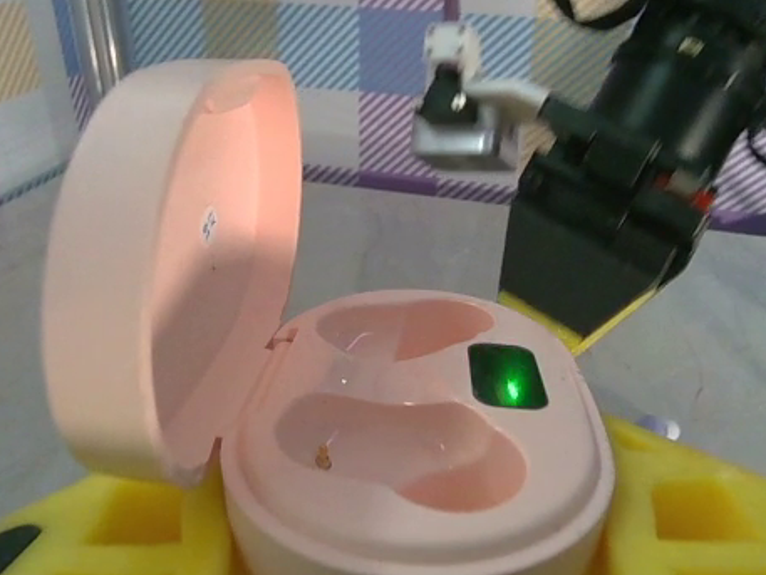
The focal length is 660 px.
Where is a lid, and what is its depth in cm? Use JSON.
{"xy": [165, 170], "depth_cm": 5.1}
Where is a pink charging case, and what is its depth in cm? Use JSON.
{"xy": [403, 460], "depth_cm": 6.8}
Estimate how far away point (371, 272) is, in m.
0.508
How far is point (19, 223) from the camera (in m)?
0.568
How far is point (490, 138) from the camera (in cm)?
27.6
